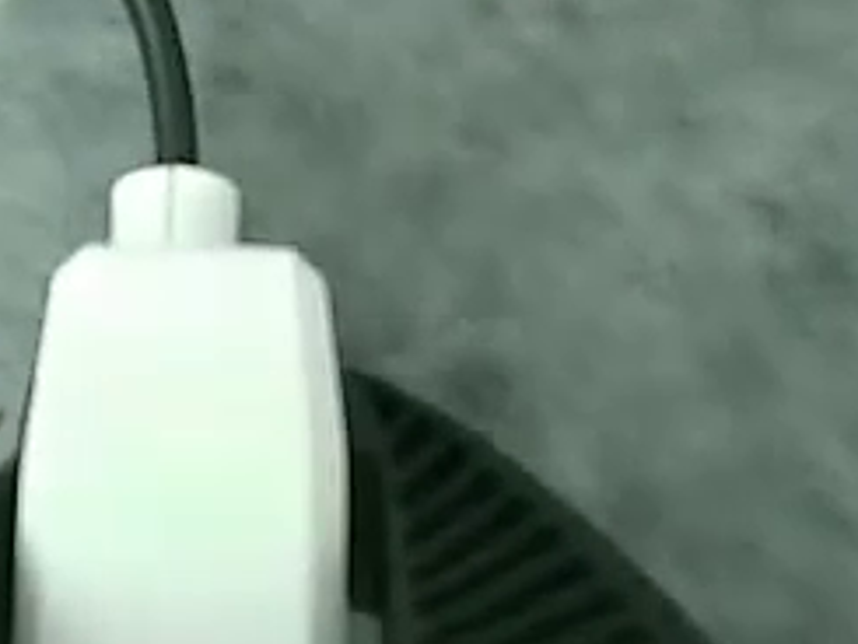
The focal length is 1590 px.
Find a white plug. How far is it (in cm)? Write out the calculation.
Position in the image: (173, 537)
Edges: (20, 575), (345, 591)
Size in the image = √((345 − 20)² + (591 − 575)²) = 325 px
Actual size ≈ 2.1 cm
Depth = focal length × actual size / size in the image = 1590 × 2.1 / 325 = 10.3 cm
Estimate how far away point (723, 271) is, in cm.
13.2
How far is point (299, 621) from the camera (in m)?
0.098
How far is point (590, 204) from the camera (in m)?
0.133
